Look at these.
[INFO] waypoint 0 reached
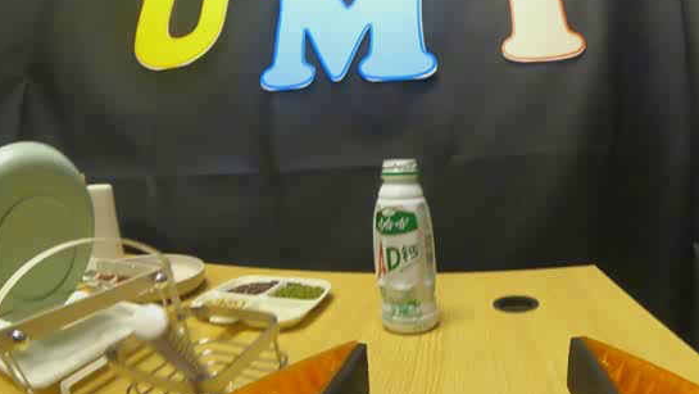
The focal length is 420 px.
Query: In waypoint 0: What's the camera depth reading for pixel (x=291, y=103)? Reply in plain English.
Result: Relative to the camera, pixel (x=291, y=103) sits at a depth of 794 millimeters.
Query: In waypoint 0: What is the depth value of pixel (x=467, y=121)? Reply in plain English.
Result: Pixel (x=467, y=121) appears at a camera distance of 715 millimeters.
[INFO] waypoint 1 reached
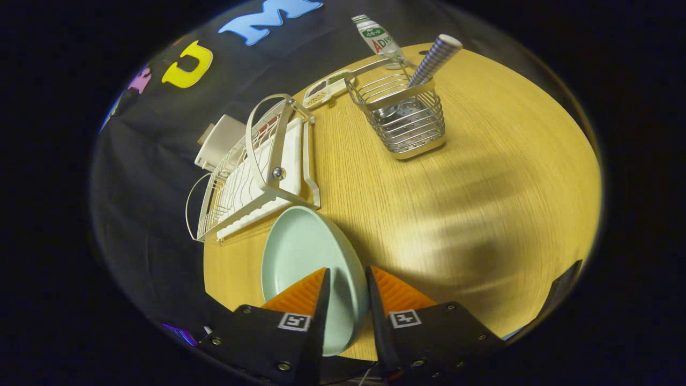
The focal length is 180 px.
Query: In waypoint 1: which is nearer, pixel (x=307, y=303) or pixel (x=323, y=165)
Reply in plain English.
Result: Of pixel (x=307, y=303) and pixel (x=323, y=165), the lower depth value goes to pixel (x=307, y=303).
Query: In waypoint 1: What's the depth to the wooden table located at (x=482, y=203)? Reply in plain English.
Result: From the look of it, the wooden table located at (x=482, y=203) is 133 millimeters from the camera.
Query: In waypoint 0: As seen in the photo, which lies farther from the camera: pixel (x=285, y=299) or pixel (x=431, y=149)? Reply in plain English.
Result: Of pixel (x=285, y=299) and pixel (x=431, y=149), the one with the larger depth is pixel (x=431, y=149).
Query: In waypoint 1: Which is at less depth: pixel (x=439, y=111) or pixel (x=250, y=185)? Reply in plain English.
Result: Between pixel (x=439, y=111) and pixel (x=250, y=185), the one more in the foreground is pixel (x=439, y=111).
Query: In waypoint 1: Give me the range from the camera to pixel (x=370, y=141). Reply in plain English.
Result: Pixel (x=370, y=141) sits 234 millimeters from the camera.
